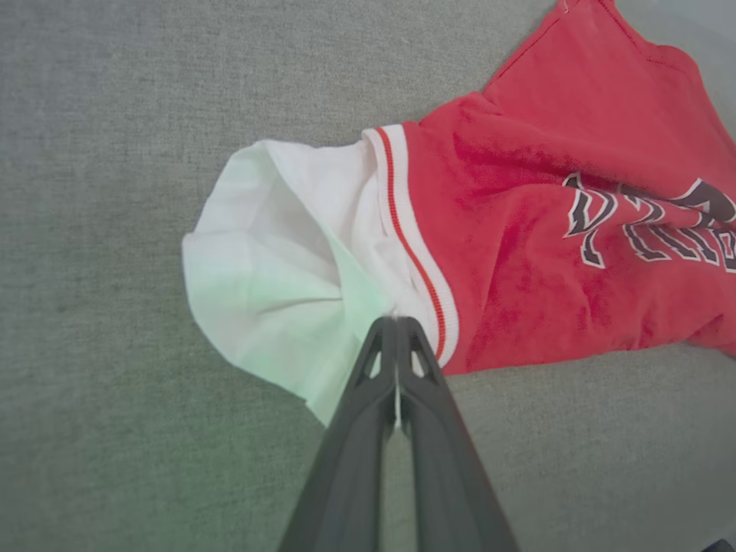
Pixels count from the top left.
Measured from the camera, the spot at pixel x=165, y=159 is 6.3 inches away.
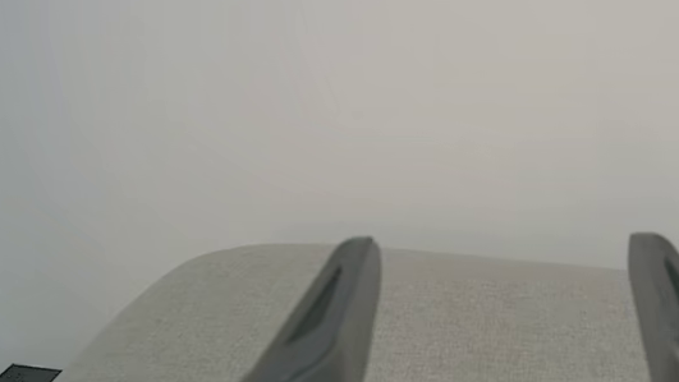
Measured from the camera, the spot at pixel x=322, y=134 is 26.2 inches away.
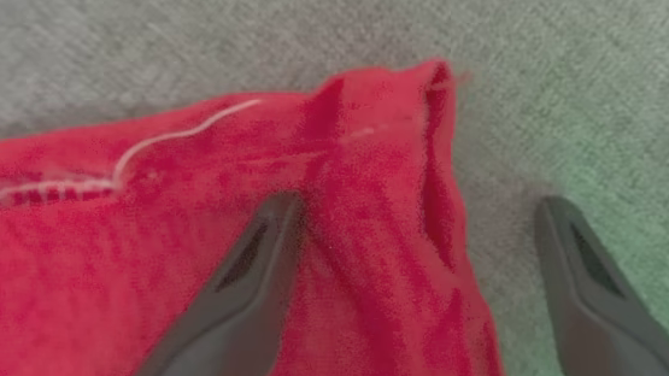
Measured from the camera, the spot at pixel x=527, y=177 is 4.3 inches away.
